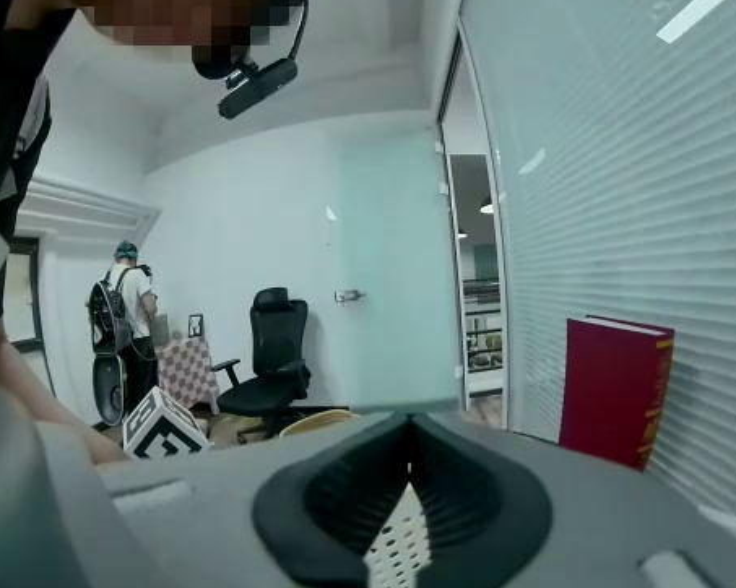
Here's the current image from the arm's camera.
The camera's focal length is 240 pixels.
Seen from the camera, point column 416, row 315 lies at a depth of 73 inches.
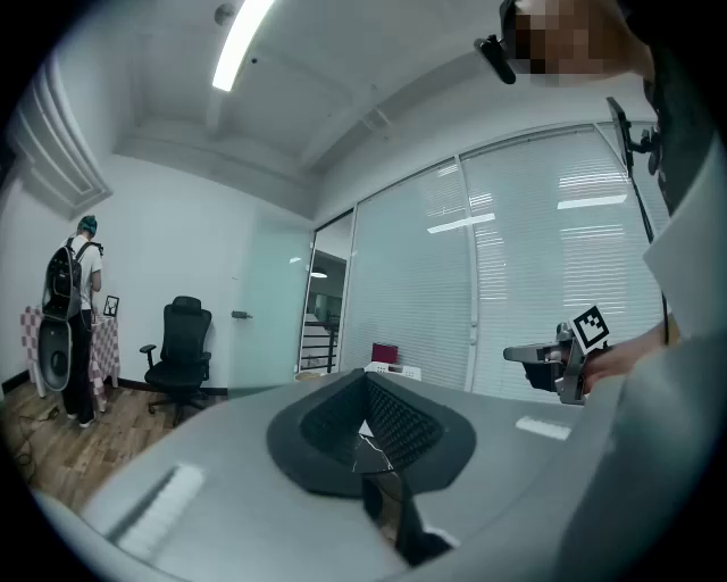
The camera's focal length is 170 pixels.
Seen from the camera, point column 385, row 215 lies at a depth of 60 inches.
